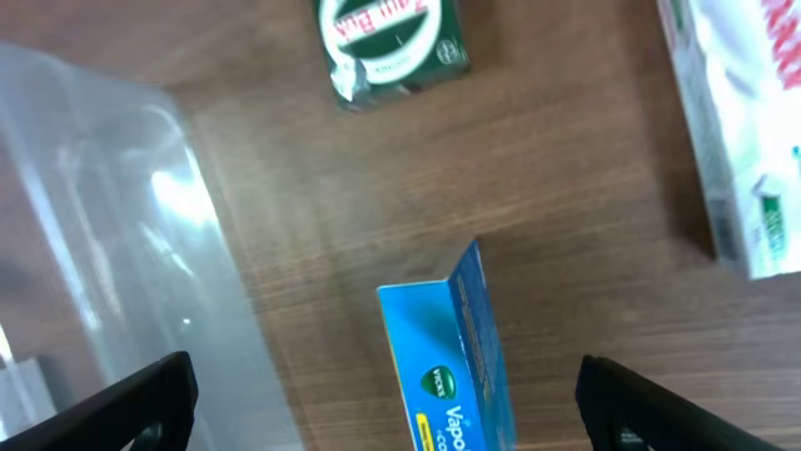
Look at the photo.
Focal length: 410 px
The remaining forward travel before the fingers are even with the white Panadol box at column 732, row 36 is 8.8 cm.
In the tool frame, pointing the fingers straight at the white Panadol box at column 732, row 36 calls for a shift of 12.0 cm right and 7.2 cm up.
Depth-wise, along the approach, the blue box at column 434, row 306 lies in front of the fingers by 3.8 cm.
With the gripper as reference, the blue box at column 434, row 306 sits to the right.
